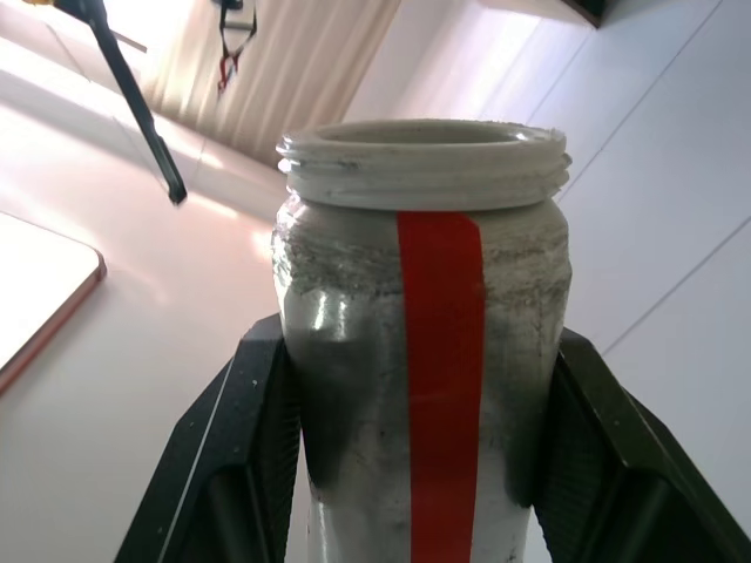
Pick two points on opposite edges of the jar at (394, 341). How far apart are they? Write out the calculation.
Physical span ≈ 4.2 cm
Edges: (285, 341), (560, 341)
Apparent span = 560 - 285 = 275 px
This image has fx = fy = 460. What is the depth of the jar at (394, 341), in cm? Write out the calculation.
Distance = focal length · physical span / apparent span = 460 · 4.2 / 275 = 7.0 cm
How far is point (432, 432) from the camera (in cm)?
6.6
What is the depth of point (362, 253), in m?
0.063
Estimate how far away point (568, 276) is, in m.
0.070
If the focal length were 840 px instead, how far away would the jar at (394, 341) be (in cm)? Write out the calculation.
Distance = focal length · physical span / apparent span = 840 · 4.2 / 275 = 12.8 cm
